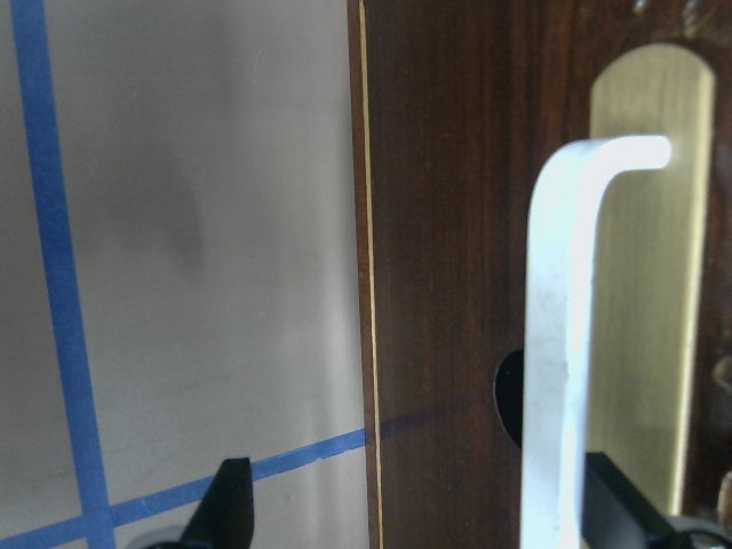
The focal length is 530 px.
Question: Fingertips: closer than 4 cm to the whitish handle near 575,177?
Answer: no

